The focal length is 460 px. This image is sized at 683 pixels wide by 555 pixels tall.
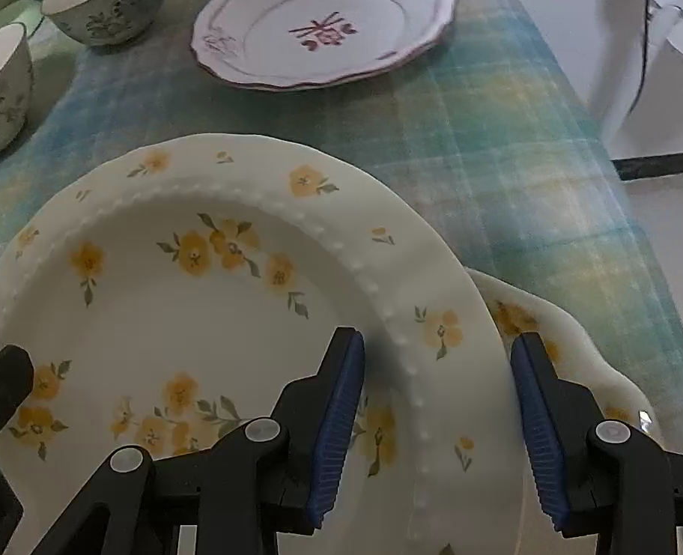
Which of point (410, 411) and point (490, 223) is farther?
point (490, 223)

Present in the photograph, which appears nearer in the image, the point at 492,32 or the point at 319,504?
the point at 319,504

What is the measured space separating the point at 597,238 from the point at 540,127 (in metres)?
0.076

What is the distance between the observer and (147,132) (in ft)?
0.902

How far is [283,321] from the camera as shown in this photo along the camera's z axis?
0.476ft

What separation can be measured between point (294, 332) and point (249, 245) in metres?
0.032

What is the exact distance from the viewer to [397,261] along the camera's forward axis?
0.419 ft

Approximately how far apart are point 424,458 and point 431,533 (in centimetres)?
2.0

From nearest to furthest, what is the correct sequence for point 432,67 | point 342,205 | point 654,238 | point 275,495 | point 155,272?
point 275,495, point 342,205, point 155,272, point 432,67, point 654,238

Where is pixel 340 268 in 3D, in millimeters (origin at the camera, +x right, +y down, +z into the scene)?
(0, -3, 131)

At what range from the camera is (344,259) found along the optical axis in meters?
0.130

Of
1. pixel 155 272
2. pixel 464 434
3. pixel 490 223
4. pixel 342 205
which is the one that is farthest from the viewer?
pixel 490 223

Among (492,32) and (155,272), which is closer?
(155,272)

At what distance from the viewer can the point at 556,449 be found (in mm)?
75

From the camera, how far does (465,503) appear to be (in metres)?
0.099

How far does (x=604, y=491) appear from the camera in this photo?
63 mm

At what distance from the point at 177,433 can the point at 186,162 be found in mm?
91

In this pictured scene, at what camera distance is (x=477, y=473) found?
0.330ft

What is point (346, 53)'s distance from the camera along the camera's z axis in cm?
26.9

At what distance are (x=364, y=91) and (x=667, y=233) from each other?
103.1 cm

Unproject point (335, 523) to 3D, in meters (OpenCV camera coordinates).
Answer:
(-0.005, 0.069, 0.117)

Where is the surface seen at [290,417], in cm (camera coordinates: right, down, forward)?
(-1.1, 2.8, 8.9)

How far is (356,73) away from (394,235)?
13.1cm
